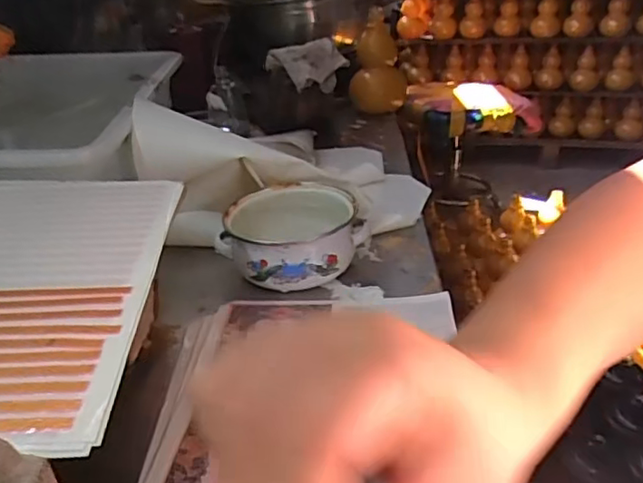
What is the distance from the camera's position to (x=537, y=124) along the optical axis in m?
1.82

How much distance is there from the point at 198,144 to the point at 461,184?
5.079 feet

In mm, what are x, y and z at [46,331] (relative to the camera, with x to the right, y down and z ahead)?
(-153, 50, 331)

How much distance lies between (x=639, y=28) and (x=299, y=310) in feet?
6.36

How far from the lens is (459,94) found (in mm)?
1806

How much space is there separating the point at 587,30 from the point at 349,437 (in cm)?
217.7

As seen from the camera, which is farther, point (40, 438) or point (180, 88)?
point (180, 88)

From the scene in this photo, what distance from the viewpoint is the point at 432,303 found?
1.838 ft

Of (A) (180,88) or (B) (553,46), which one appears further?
(B) (553,46)

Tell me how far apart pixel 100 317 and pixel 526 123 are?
1666mm

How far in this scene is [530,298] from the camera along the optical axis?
12.08 inches

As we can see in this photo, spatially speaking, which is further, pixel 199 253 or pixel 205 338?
pixel 199 253

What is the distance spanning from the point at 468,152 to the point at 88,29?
1571 millimetres

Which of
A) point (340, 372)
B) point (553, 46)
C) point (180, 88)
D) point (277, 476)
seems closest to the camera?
point (277, 476)

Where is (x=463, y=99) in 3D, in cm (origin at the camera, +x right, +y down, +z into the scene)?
(41.1, -41.3, 178.6)

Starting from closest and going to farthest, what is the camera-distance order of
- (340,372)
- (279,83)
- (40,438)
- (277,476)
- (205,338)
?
(277,476) → (340,372) → (40,438) → (205,338) → (279,83)

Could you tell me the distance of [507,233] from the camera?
59.25 inches

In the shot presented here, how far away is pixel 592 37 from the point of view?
2072 millimetres

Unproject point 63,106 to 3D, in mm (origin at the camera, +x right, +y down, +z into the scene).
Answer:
(-409, -213, 937)

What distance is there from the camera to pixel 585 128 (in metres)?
2.25

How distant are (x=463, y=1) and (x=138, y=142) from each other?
1.71 m

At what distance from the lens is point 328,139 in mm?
1024

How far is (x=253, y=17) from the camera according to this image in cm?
110.9
